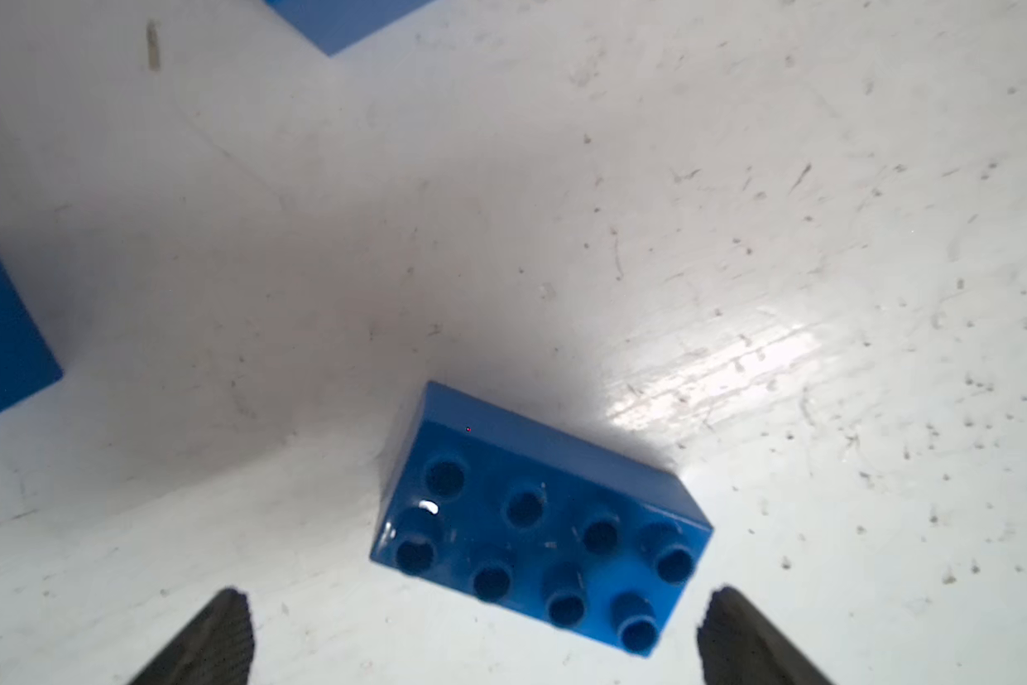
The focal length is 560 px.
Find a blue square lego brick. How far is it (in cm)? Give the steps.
Pixel: (535, 522)
Opposite edges: (399, 469), (689, 575)
Size in the image = sqrt((689 - 399)^2 + (575 - 469)^2) = 309 px
Real size ≈ 6.2 cm
Distance = focal length * real size / size in the image = 560 * 6.2 / 309 = 11.2 cm
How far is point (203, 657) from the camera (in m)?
0.079
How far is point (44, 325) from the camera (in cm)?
11.9
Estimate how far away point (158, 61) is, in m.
0.109
